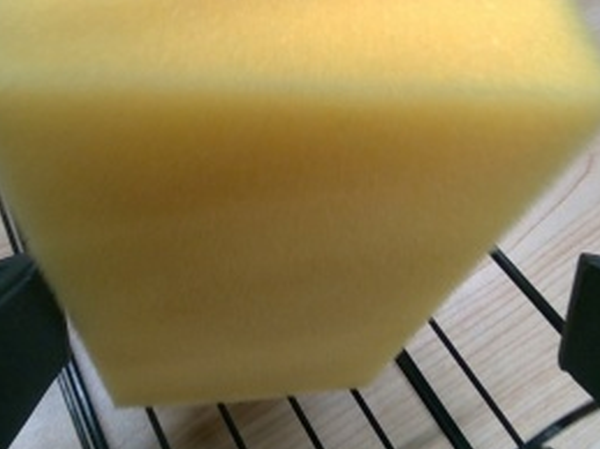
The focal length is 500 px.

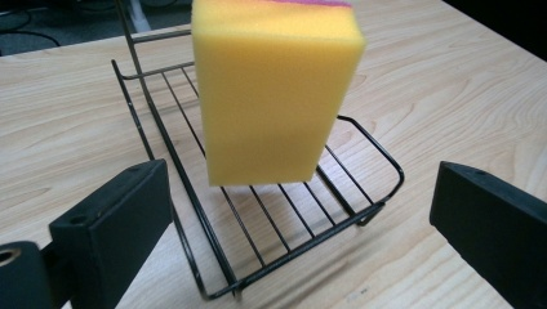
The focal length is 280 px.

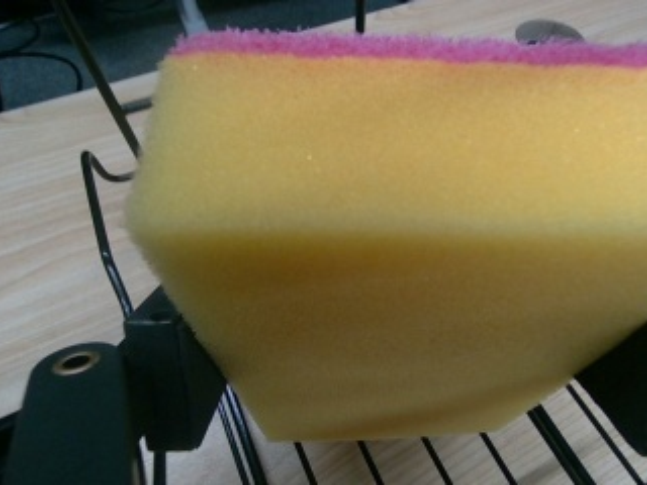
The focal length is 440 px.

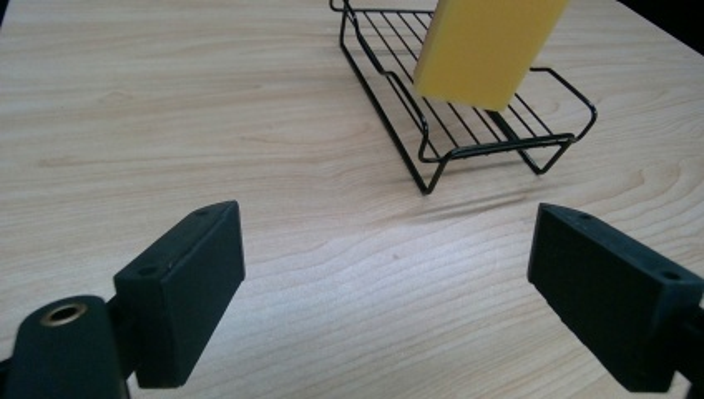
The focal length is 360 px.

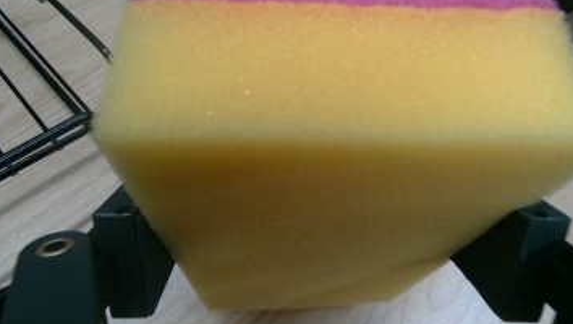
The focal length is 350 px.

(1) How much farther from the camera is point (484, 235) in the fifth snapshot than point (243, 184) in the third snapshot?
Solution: 3.7 cm
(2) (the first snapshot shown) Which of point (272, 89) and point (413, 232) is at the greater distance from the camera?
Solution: point (413, 232)
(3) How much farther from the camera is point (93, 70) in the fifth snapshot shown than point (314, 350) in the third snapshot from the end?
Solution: 13.9 cm
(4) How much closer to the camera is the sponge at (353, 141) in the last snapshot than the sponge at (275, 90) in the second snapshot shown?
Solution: 8.5 cm
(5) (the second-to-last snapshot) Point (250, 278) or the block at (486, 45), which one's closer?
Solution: point (250, 278)
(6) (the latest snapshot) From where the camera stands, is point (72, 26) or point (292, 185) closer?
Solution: point (292, 185)
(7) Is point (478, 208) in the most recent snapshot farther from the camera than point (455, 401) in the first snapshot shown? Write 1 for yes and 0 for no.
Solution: 0
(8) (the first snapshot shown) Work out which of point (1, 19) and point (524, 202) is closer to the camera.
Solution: point (1, 19)
